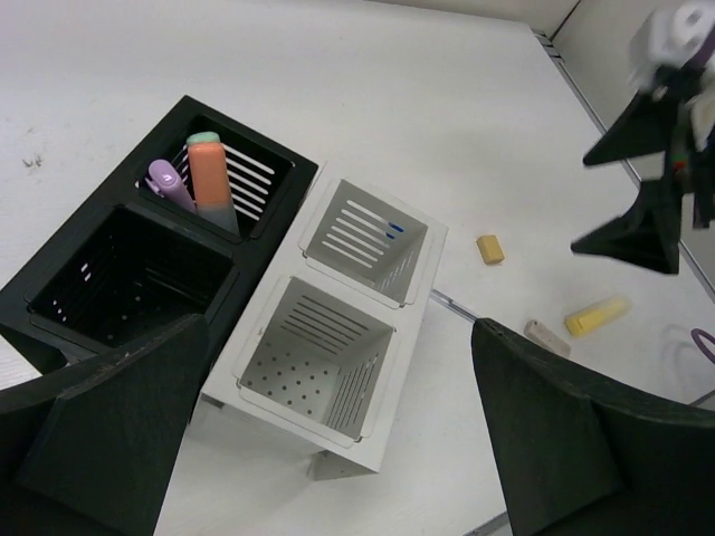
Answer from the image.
Input: With sorted(objs, key=lambda o: o.x), would the pink highlighter at pixel (164, 181) appear before or after a detection at the image's centre column?
Output: before
Input: Looking at this photo directly, which side of the picture is the black compartmented box at pixel (135, 262) on, right or left?
Output: left
Input: In an unaltered print of this photo, which half, right or left, should you tell a friend to check for the orange highlighter at pixel (207, 156)?
Output: left
Input: Turning the image 90 degrees clockwise, in which half would the black compartmented box at pixel (135, 262) land, bottom or top?
Output: top
Input: If grasping right here misses the pink highlighter at pixel (164, 181), should the retry be further to the left or right in the camera view?
Output: left
